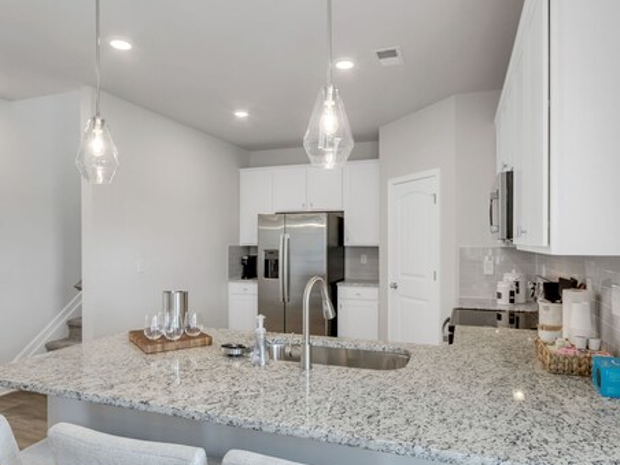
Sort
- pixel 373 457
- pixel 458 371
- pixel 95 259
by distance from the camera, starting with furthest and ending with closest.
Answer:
pixel 95 259 → pixel 458 371 → pixel 373 457

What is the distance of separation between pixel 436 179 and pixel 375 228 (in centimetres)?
125

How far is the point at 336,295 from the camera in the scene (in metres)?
5.03

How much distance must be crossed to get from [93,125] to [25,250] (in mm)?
2610

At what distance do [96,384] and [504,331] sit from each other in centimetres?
198

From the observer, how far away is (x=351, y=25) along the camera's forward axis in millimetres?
2570

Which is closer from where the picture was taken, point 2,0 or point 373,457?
point 373,457

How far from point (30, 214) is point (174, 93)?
5.93ft

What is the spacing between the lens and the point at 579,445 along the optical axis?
1.02m

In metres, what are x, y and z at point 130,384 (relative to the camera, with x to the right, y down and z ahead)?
(-0.59, 0.50, 1.44)

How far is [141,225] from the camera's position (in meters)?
4.03

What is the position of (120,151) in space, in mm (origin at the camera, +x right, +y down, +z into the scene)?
(-1596, -676, 3774)

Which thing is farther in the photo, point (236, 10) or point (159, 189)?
point (159, 189)

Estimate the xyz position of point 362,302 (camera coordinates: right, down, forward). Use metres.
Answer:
(0.57, 0.77, 4.86)

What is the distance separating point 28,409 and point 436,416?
3.54 metres

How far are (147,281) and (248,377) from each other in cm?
286

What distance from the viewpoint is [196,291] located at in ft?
15.9

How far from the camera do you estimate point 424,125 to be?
4.10 meters

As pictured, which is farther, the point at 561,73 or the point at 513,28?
the point at 513,28

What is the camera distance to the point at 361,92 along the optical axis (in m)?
3.70

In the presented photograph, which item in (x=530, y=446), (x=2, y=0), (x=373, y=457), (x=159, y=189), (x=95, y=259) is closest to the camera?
(x=530, y=446)

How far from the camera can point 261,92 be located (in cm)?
372

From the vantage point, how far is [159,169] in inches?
169
